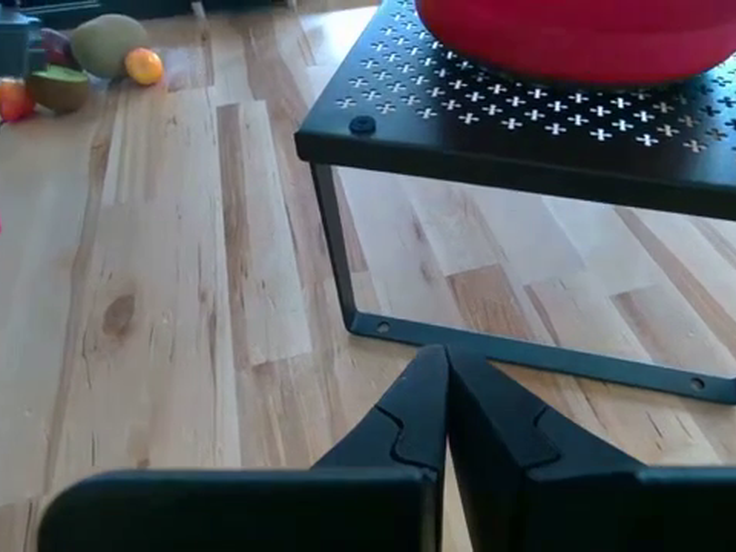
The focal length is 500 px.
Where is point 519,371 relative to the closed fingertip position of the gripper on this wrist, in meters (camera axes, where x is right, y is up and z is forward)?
(0.063, -0.033, 0.154)

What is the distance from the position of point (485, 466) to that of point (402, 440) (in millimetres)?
17

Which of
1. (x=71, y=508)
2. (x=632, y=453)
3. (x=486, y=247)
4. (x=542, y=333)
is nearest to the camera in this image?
(x=71, y=508)

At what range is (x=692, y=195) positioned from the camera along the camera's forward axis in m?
0.15

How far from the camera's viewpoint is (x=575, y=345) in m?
0.27

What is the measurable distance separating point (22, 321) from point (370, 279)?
210 mm

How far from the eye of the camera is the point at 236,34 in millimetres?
552

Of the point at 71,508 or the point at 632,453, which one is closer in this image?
the point at 71,508

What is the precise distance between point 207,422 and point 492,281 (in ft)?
0.59

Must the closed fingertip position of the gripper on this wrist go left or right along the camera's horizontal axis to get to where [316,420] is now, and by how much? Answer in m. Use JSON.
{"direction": "left", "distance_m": 0.044}

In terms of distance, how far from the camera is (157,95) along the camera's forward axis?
1.561 feet

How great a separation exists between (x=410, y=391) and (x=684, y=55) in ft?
0.52

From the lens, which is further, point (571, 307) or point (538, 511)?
point (571, 307)

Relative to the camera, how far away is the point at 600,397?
0.25 meters

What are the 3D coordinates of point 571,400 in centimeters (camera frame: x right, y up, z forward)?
(10.5, -6.4, 24.8)

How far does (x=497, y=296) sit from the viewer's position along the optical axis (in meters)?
0.30

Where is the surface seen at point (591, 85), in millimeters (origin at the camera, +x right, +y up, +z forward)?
(80, 68, 171)

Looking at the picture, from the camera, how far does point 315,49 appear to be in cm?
51.9

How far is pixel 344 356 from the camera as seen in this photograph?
27.7 cm

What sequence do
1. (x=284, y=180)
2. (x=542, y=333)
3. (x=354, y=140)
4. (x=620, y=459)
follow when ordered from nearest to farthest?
(x=620, y=459)
(x=354, y=140)
(x=542, y=333)
(x=284, y=180)

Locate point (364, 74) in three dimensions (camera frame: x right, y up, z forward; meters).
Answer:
(-0.001, 0.084, 0.208)

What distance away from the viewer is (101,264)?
0.34 metres

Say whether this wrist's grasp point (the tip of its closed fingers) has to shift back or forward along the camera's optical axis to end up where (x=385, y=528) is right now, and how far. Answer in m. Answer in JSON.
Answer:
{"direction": "back", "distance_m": 0.073}

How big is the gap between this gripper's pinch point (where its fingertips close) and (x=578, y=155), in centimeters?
9.8

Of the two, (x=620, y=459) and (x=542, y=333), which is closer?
(x=620, y=459)

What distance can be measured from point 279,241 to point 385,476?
31.3cm

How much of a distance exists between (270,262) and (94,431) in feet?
0.44
